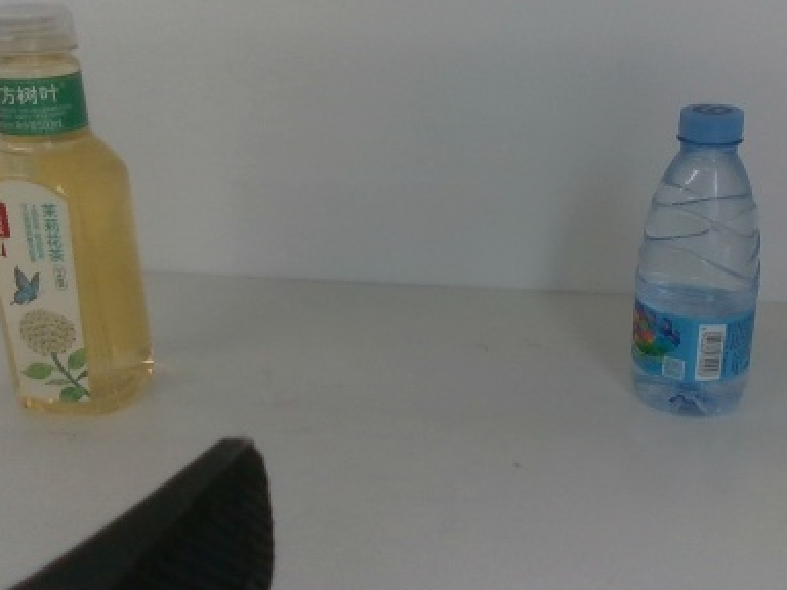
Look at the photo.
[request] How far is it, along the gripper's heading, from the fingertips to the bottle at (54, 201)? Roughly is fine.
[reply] Around 32 cm
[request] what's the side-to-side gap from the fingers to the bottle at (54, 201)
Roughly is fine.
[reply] Left 22 cm
